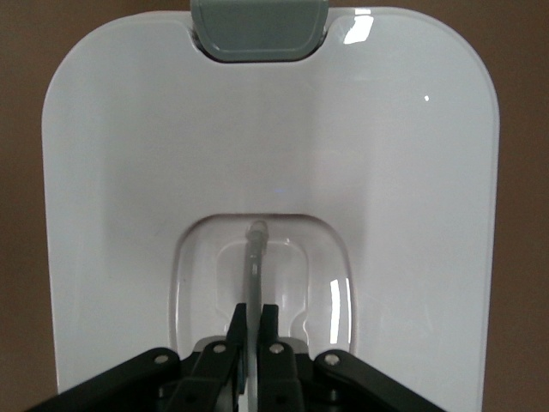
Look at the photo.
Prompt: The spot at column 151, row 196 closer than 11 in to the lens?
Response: yes

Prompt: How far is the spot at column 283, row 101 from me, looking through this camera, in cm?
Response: 15.8

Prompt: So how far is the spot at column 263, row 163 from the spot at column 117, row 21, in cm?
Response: 10.0

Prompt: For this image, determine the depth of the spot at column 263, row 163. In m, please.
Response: 0.162

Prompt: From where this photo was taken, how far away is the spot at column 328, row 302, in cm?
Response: 17.5

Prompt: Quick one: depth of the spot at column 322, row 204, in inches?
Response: 6.4

